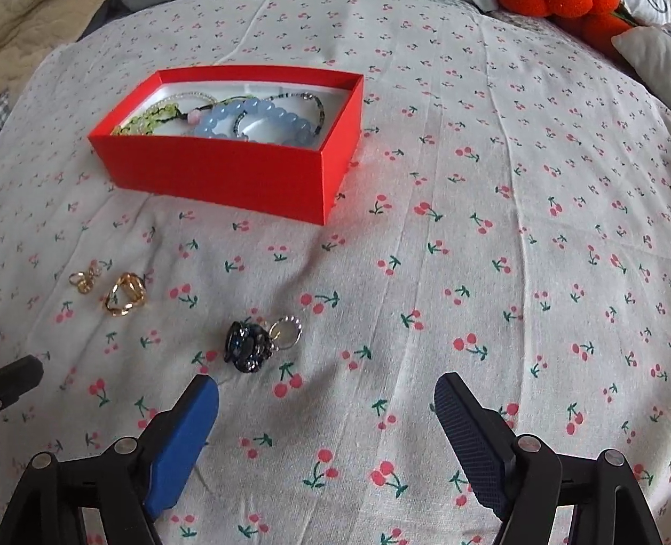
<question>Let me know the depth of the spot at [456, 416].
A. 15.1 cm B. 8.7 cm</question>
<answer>B</answer>
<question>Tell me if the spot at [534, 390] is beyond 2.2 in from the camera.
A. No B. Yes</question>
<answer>B</answer>
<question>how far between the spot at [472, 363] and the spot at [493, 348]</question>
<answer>1.5 cm.</answer>
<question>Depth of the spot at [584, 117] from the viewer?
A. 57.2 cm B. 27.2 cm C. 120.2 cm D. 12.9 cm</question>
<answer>B</answer>
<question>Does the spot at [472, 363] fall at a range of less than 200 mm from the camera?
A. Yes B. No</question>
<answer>A</answer>
